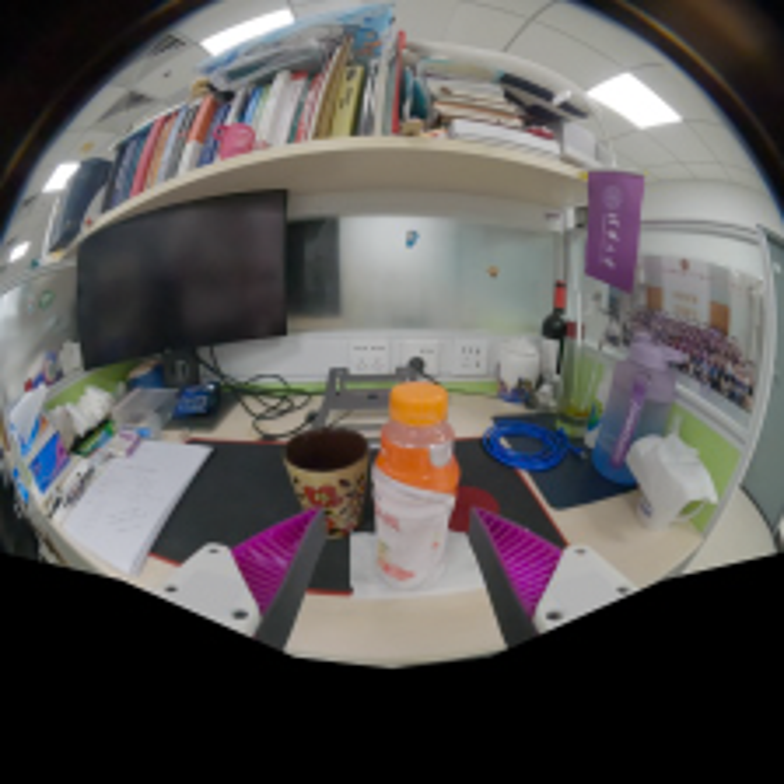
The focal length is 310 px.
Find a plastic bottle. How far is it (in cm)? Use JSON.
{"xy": [414, 470], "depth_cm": 20.0}
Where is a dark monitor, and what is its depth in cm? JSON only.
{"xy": [208, 271], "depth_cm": 50.8}
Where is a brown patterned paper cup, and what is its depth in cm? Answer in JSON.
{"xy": [316, 484], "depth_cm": 26.8}
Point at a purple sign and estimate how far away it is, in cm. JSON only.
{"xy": [614, 197], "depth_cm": 29.5}
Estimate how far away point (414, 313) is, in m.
0.682
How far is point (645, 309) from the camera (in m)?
0.365
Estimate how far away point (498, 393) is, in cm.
65.1
